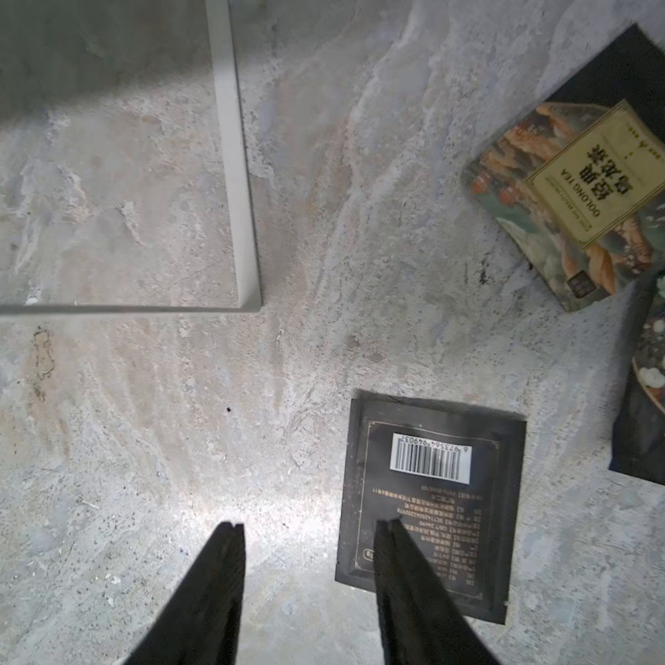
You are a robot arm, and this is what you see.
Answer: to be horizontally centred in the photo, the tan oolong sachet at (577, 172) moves left.
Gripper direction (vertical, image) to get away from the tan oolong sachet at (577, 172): down.
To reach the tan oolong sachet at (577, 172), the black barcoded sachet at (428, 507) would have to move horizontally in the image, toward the right.
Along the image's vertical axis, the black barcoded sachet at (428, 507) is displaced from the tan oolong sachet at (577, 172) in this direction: down.
